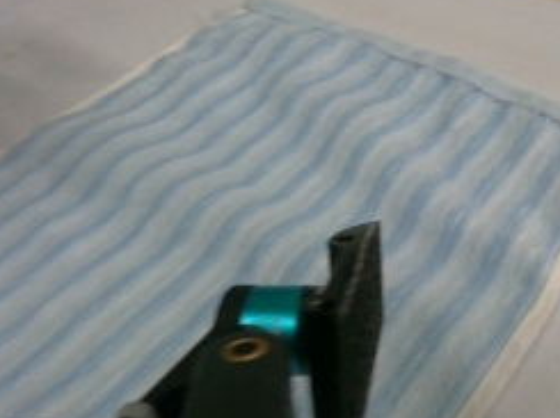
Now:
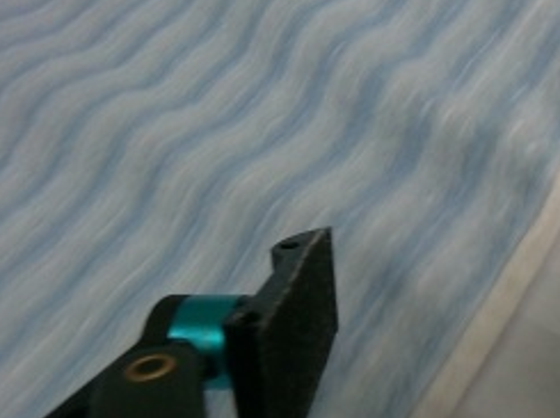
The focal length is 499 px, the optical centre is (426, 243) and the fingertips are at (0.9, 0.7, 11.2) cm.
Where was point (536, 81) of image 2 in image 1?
[536, 203]
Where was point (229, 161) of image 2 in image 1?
[311, 246]
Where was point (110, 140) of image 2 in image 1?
[221, 225]
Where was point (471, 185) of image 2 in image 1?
[488, 276]
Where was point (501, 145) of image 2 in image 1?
[511, 249]
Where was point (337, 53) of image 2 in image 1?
[392, 171]
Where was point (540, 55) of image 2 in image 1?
[540, 184]
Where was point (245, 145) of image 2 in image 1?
[322, 234]
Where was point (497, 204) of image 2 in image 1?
[507, 291]
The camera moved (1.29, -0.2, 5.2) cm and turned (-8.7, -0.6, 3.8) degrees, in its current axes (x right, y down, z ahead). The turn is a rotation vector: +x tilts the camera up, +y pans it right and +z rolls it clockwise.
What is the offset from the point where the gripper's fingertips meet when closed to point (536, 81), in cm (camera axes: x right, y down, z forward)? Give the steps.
In image 1: (536, 203)
Lens distortion: small
Corrected for the turn = (536, 203) rotated by (8.7, 0.6, -3.8) degrees = (539, 117)
Shift in y = 117 - 81 = 36 px
Pixels from centre = 117 - 243 = -126 px
Depth = (focal length * move down - pixels from centre * move ahead) / shift = (499 * (-0.2) - (-126) * 5.2) / 36 = (-99.8 - (-655.2)) / 36 = 555.4 / 36 = 15.4 cm
Right of the camera = (x - centre x) * depth / focal length = (536 - 426) * 15.4 / 499 = 3.4 cm
Down from the camera = (y - centre y) * depth / focal length = (81 - 243) * 15.4 / 499 = -5.0 cm
From the fingertips = (right, down, depth) - fingertips = (3.4, -5.0, 15.4) - (0.9, 0.7, 11.2) = (2.5, -5.7, 4.2) cm
Is that point where the fingertips would close? no
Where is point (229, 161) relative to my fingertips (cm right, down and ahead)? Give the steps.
In image 1: (311, 246)
Lens distortion: small
Corrected for the turn = (311, 246) rotated by (8.7, 0.6, -3.8) degrees = (313, 177)
Shift in x = 313 - 229 = 84 px
Pixels from centre = 313 - 426 = -113 px
Depth = (focal length * move right - pixels from centre * move ahead) / shift = (499 * 1.29 - (-113) * 5.2) / 84 = (643.71 - (-587.6)) / 84 = 1231.31 / 84 = 14.7 cm
Right of the camera = (x - centre x) * depth / focal length = (229 - 426) * 14.7 / 499 = -5.8 cm
Down from the camera = (y - centre y) * depth / focal length = (161 - 243) * 14.7 / 499 = -2.4 cm
From the fingertips = (right, down, depth) - fingertips = (-5.8, -2.4, 14.7) - (0.9, 0.7, 11.2) = (-6.7, -3.1, 3.5) cm
Is that point where the fingertips would close? no
